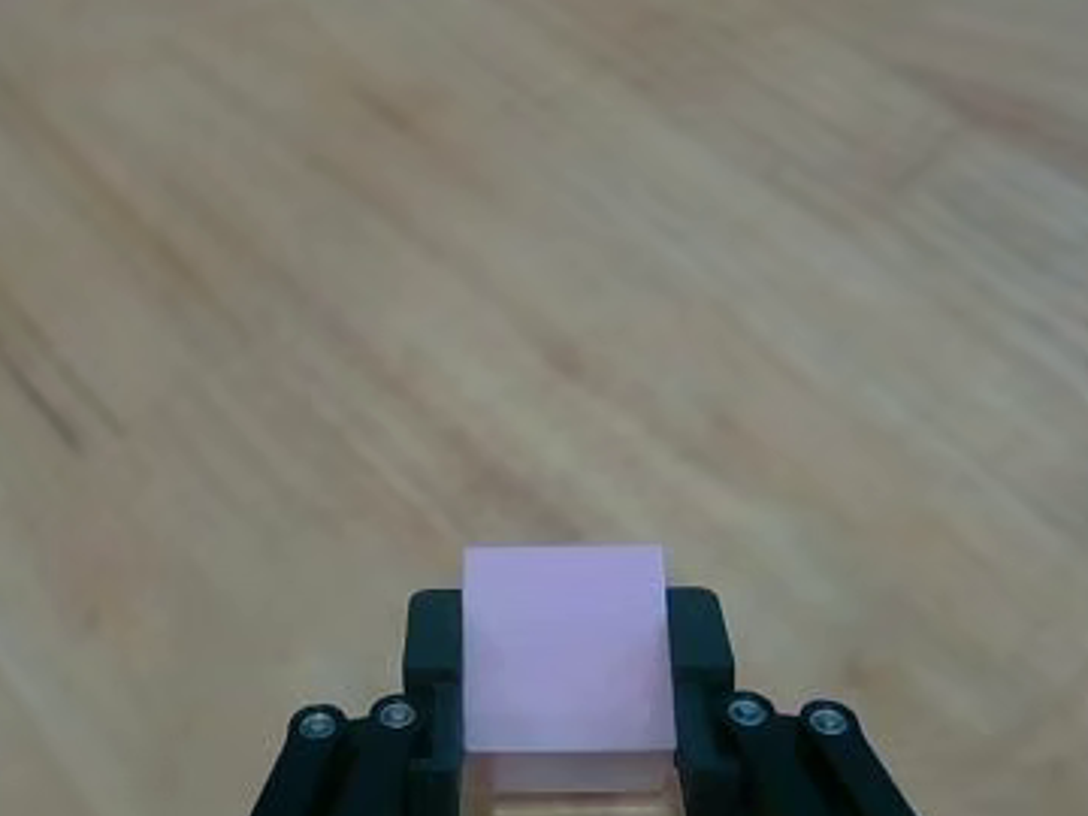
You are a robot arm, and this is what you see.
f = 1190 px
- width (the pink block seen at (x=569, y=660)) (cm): 2.9
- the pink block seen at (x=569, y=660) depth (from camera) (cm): 16.8
